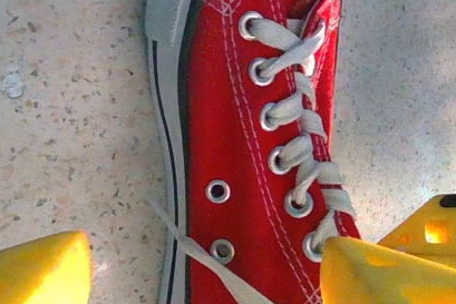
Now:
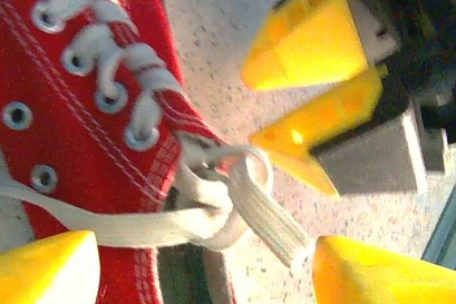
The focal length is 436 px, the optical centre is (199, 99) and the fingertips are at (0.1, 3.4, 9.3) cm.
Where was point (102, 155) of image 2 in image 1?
[277, 249]
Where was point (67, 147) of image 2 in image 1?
[250, 232]
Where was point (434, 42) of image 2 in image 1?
out of view
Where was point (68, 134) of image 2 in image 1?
[255, 221]
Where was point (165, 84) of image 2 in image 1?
[344, 206]
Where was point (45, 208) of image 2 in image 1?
[219, 276]
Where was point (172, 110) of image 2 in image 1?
[344, 232]
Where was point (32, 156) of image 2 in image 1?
[220, 229]
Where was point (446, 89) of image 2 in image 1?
out of view
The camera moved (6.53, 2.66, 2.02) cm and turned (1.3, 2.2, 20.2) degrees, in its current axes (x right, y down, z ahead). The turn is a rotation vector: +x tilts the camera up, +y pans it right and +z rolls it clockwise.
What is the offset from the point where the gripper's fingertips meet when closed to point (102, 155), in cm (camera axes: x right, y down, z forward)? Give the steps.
Match in image 1: (277, 249)
Lens distortion: small
Without the rotation = (277, 249) rotated by (-1.3, -2.2, -20.2) degrees = (309, 225)
Shift in x = 309 - 102 = 207 px
Pixels from centre = 309 - 199 = 110 px
Depth = (focal length · move right - pixels from centre · move ahead) / shift = (436 · 6.53 - 110 · 2.02) / 207 = (2847.08 - 222.2) / 207 = 2624.88 / 207 = 12.7 cm
Right of the camera = (x - centre x) · depth / focal length = (102 - 199) · 12.7 / 436 = -2.8 cm
Down from the camera = (y - centre y) · depth / focal length = (155 - 99) · 12.7 / 436 = 1.6 cm
Offset = (right, down, depth) - fingertips = (-2.8, 1.6, 12.7) - (0.1, 3.4, 9.3) = (-2.9, -1.8, 3.4) cm
Between the fingers? no
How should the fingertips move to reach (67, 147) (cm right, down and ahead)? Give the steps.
Match in image 1: (250, 232)
Lens distortion: small
Without the rotation = (250, 232) rotated by (-1.3, -2.2, -20.2) degrees = (278, 219)
Shift in x = 278 - 67 = 211 px
Pixels from centre = 278 - 199 = 79 px
Depth = (focal length · move right - pixels from centre · move ahead) / shift = (436 · 6.53 - 79 · 2.02) / 211 = (2847.08 - 159.58) / 211 = 2687.5 / 211 = 12.7 cm
Right of the camera = (x - centre x) · depth / focal length = (67 - 199) · 12.7 / 436 = -3.8 cm
Down from the camera = (y - centre y) · depth / focal length = (147 - 99) · 12.7 / 436 = 1.4 cm
Offset = (right, down, depth) - fingertips = (-3.8, 1.4, 12.7) - (0.1, 3.4, 9.3) = (-3.9, -2.0, 3.4) cm
Between the fingers? no
